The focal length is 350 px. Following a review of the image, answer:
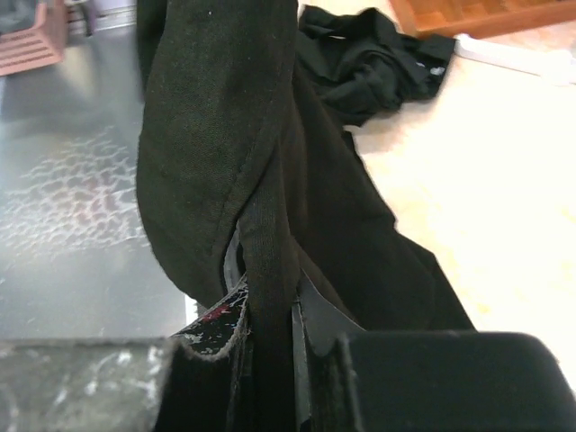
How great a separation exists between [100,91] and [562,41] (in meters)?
0.879

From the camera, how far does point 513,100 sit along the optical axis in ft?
2.003

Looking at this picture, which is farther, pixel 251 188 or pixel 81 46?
pixel 81 46

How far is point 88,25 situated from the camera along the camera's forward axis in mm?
741

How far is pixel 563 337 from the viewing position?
0.466m

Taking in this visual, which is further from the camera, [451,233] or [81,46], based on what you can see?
[81,46]

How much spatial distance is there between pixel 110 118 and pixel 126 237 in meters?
0.245

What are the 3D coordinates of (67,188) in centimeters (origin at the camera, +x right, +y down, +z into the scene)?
(-37.7, -5.2, 59.7)

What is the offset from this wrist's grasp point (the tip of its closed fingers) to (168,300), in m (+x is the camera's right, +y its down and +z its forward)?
(-0.171, 0.099, 0.365)

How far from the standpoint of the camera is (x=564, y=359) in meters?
0.456

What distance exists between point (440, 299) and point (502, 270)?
4.45 inches

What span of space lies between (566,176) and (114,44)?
0.867m

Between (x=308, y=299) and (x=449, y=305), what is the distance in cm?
44.1

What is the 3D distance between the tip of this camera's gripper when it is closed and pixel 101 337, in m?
0.462

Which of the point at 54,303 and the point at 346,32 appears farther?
the point at 346,32

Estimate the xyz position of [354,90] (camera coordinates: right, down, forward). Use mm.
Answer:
(99, -192, 526)

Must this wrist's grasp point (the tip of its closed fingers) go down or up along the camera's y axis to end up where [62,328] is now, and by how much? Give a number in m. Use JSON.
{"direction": "down", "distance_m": 0.140}

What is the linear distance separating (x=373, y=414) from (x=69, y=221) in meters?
0.654

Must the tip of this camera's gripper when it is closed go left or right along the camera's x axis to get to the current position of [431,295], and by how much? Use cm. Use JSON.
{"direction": "right", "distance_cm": 19.0}

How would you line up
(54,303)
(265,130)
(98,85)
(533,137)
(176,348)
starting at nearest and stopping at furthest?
(176,348)
(265,130)
(54,303)
(533,137)
(98,85)

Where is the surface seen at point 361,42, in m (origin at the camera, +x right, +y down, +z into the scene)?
(0.116, -0.278, 0.551)

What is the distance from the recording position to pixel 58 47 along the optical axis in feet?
2.301

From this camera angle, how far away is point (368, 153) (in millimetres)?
589

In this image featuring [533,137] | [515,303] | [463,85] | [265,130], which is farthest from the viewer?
[463,85]

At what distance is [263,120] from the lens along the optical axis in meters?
0.104

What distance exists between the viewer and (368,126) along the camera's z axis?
60.9 centimetres

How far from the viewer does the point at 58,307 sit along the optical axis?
521 mm
